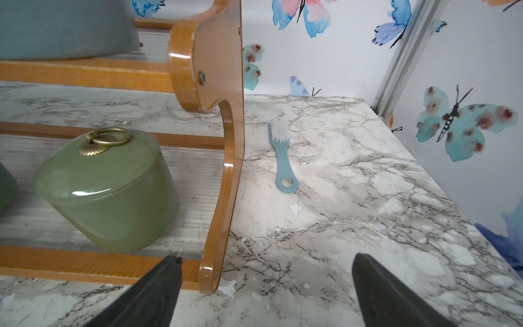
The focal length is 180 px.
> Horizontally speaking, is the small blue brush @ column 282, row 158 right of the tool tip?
yes
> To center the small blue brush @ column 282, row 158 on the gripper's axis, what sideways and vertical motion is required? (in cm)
3.0 right, then 3.6 down
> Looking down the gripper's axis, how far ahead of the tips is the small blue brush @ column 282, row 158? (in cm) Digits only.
19.8
